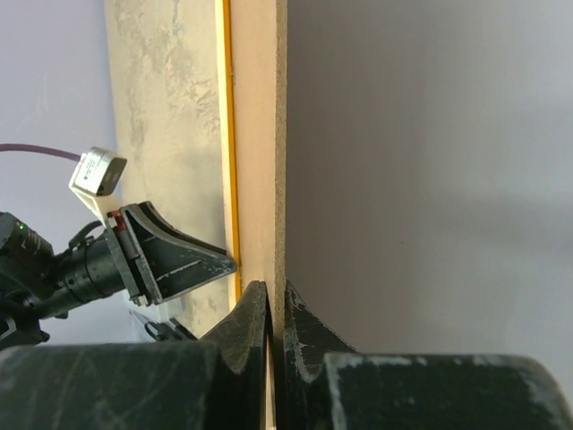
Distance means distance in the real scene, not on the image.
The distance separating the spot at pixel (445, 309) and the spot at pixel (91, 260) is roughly 31cm.
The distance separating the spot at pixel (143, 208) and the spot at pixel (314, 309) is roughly 20cm.
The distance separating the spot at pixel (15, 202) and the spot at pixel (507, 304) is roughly 79cm.
